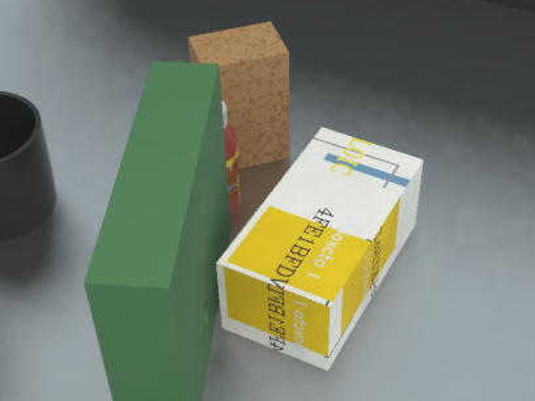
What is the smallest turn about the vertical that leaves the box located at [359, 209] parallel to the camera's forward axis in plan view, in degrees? around 30 deg
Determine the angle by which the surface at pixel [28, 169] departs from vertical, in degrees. around 1 deg
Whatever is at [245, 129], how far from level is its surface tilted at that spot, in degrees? around 90 deg
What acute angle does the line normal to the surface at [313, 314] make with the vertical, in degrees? around 90 deg
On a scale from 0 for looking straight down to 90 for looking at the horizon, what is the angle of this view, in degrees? around 47 deg
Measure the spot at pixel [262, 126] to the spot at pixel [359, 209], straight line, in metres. around 0.15 metres
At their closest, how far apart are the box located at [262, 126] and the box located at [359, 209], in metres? around 0.05 metres
